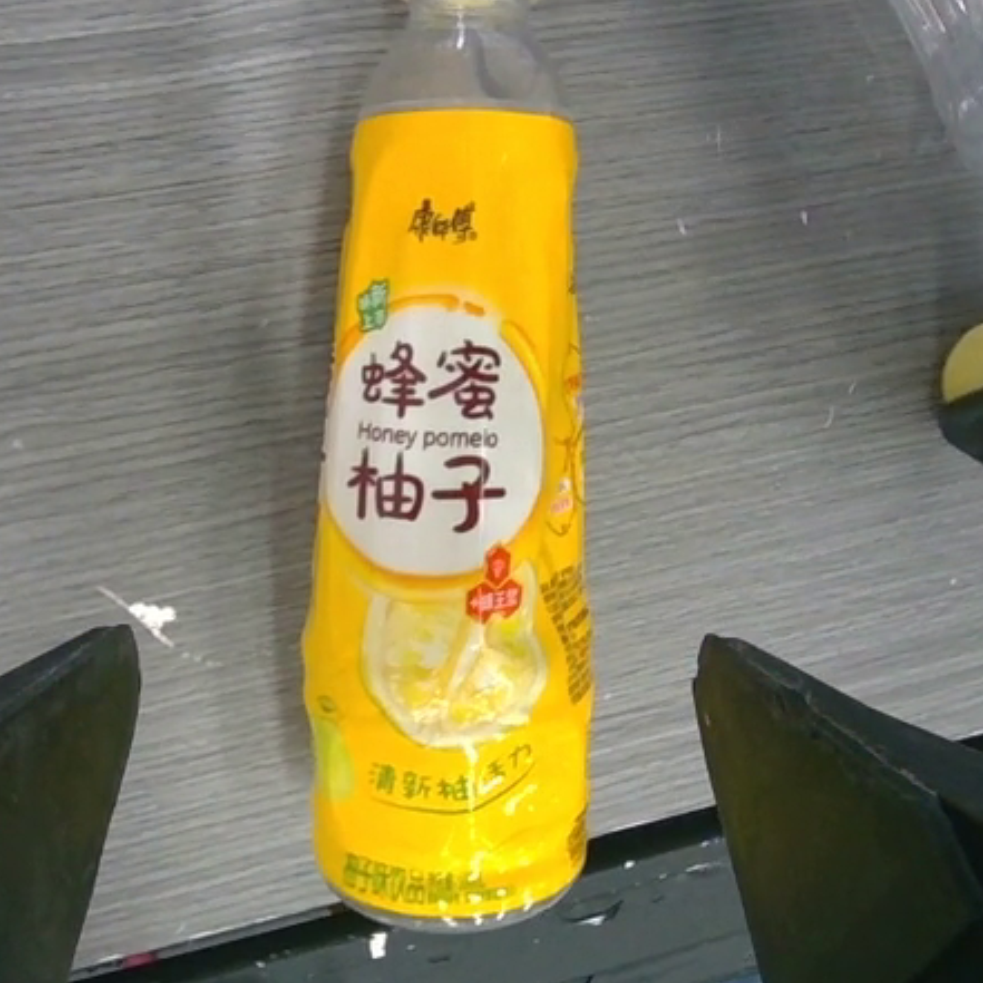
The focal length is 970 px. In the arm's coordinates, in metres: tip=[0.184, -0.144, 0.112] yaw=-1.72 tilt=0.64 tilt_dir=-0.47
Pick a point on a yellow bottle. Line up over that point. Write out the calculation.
Yellow bottle: at (449, 440)
Spot straight below the gripper: (357, 554)
Gap right in the picture ~ 0.018 m
Gap up in the picture ~ 0.024 m
Picture right, in the arm's axes = (cos(yaw), sin(yaw)) = (cos(-1.72), sin(-1.72)) = (-0.149, -0.989)
Picture up, in the arm's axes = (-sin(yaw), cos(yaw)) = (0.989, -0.149)
Move = gap right * picture right + gap up * picture up = 0.018 * (-0.149, -0.989) + 0.024 * (0.989, -0.149) = (0.021, -0.021) m
Target = tip + move = (0.184, -0.144) + (0.021, -0.021) = (0.205, -0.165) m
Length of the move = sqrt(0.021**2 + (-0.021)**2) = 0.030 m
Lined up before the move (within 0.02 m)? 0.030 >= 0.02, so no
